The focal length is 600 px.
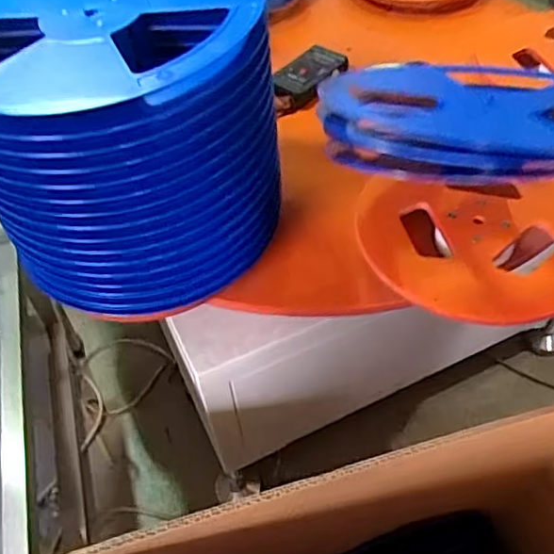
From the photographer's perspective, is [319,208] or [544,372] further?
[544,372]

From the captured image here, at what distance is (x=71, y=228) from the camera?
54.4cm

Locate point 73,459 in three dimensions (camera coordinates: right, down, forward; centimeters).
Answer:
(-35.5, 31.7, 104.7)

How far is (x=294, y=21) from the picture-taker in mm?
1090

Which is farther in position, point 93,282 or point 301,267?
point 301,267

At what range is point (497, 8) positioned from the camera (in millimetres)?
1038

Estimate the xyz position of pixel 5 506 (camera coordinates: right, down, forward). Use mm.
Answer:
(-280, 236, 618)

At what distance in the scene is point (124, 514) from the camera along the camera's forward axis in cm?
102.8

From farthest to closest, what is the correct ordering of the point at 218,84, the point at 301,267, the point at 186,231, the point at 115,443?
the point at 115,443
the point at 301,267
the point at 186,231
the point at 218,84

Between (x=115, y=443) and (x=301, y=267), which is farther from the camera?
(x=115, y=443)

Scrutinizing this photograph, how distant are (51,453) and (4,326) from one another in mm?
394

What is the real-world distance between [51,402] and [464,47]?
0.951 m

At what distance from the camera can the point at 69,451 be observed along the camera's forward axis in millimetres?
1053

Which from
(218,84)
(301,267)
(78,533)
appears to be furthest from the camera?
(78,533)

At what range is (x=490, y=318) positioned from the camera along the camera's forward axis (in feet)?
2.022

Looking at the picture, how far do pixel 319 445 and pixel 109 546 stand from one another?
0.742 m

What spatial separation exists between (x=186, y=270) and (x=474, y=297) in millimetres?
293

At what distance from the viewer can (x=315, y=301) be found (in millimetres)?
684

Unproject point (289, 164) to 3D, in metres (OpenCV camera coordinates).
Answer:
(0.016, -0.146, 0.779)

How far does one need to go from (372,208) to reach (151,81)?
0.374 m

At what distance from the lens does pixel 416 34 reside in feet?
3.360

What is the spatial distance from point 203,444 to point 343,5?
0.803 m

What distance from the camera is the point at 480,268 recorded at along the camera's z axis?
647 mm
